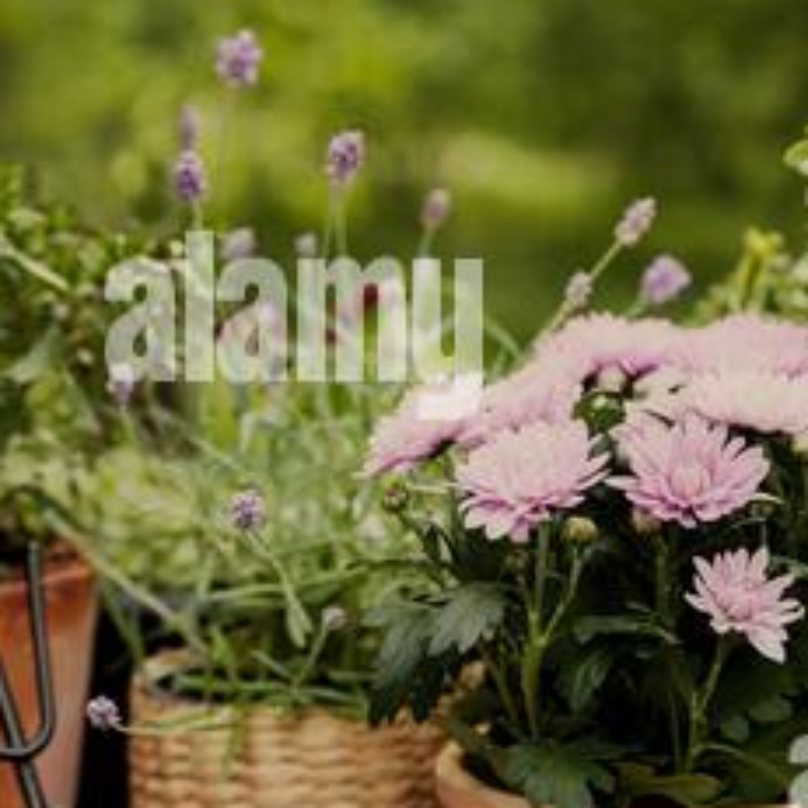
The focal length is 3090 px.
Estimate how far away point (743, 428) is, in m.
1.196
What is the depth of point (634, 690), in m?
1.208
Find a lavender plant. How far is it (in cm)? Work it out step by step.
Location: (246, 480)
Edge pixels: (246, 33), (246, 704)
Size in pixels = 704 - 33 = 671 px
True size ~ 30.9 cm
Distance from the camera = focal length * true size / size in pixels = 3090 * 30.9 / 671 = 142.3 cm
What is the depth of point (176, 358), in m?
1.426
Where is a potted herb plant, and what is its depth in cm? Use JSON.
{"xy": [271, 715], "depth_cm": 136.7}
